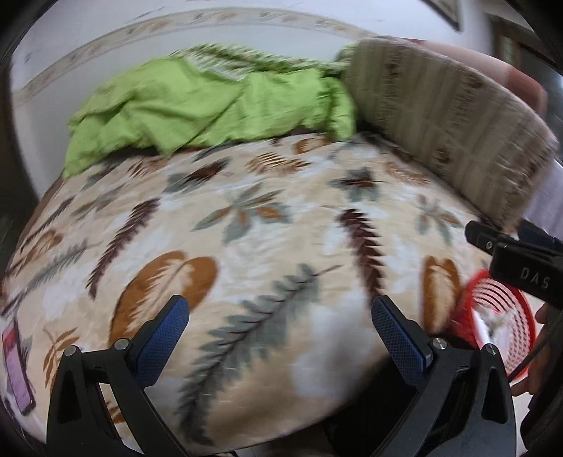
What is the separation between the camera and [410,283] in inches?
9.66

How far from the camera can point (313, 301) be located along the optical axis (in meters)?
0.229

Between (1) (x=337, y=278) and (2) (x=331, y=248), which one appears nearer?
(1) (x=337, y=278)

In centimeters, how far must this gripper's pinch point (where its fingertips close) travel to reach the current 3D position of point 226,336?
10.6

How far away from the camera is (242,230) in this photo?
0.321m

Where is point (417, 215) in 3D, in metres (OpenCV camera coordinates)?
(0.263, -0.037, 0.356)

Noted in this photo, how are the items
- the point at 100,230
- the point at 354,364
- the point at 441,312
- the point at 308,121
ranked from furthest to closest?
the point at 308,121
the point at 100,230
the point at 441,312
the point at 354,364

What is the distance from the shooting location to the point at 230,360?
177 millimetres

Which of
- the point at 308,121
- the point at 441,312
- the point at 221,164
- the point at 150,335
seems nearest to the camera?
the point at 150,335

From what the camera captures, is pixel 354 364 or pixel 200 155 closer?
pixel 354 364

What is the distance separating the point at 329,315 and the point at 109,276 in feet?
0.973

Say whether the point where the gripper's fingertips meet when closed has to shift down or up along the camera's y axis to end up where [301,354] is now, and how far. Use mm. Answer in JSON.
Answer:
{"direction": "down", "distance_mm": 82}

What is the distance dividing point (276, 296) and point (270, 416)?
13.2cm

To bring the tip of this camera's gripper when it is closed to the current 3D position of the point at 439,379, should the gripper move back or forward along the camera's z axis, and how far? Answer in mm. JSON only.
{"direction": "back", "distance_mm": 87}

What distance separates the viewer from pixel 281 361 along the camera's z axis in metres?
0.181

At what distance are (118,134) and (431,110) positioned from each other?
892mm

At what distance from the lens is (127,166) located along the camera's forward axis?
481 millimetres

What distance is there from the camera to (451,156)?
16.76 inches

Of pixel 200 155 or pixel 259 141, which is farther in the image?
pixel 259 141

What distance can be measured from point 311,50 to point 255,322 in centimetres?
115.5

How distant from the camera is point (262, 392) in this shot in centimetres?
16.0

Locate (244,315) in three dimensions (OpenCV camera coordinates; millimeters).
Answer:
(-38, 85, 214)

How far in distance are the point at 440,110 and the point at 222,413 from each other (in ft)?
2.461

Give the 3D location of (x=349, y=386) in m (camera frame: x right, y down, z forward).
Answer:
(0.068, 0.151, 0.167)

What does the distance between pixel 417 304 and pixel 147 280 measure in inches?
13.71

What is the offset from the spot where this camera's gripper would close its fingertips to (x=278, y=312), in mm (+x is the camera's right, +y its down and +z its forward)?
(-2, 48, 88)

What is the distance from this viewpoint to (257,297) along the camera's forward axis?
0.231 m
